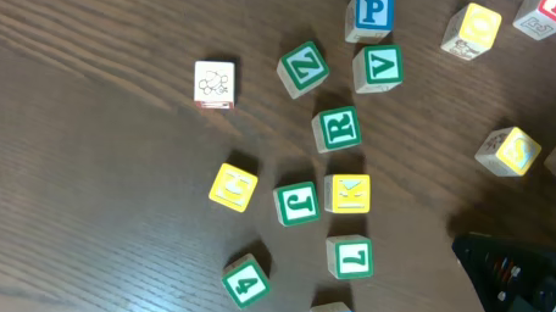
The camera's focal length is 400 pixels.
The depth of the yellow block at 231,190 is 12 in.
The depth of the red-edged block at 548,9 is 13 in.
